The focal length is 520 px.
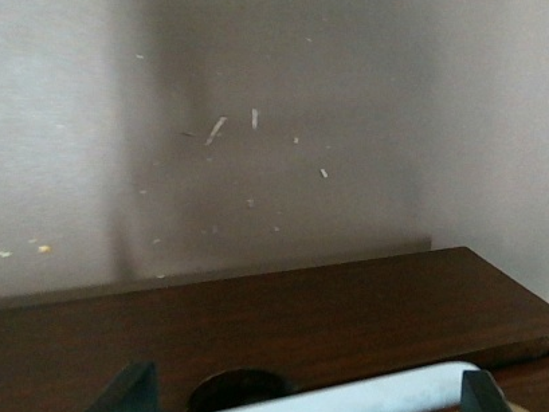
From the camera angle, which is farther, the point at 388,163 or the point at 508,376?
the point at 388,163

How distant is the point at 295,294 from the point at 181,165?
0.089 meters

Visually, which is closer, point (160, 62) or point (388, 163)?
point (160, 62)

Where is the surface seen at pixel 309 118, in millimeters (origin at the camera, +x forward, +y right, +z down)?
(281, 19, -47)

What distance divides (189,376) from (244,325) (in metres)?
0.043

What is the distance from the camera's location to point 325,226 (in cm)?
30.4

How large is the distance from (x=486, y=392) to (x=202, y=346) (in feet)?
0.438

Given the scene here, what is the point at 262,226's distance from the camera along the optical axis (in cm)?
29.4

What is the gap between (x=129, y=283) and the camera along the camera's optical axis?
0.286 meters

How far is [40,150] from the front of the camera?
25.5cm

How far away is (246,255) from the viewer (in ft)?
0.976

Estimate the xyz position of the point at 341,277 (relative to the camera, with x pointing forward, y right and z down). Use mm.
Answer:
(289, 38, 40)

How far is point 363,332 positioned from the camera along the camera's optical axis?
23.7 centimetres

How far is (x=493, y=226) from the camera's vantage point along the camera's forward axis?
336 millimetres

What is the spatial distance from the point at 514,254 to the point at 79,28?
29.8cm

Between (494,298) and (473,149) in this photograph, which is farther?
(473,149)

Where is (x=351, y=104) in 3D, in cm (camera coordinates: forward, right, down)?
(28.4, 4.2, -5.6)

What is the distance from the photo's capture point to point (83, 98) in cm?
25.2

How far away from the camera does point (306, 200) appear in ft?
0.972

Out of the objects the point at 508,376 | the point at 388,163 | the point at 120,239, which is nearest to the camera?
the point at 508,376

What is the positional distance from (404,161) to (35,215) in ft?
0.656

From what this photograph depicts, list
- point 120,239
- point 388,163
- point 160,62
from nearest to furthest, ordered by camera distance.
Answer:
point 160,62, point 120,239, point 388,163

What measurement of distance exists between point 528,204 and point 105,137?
266 millimetres
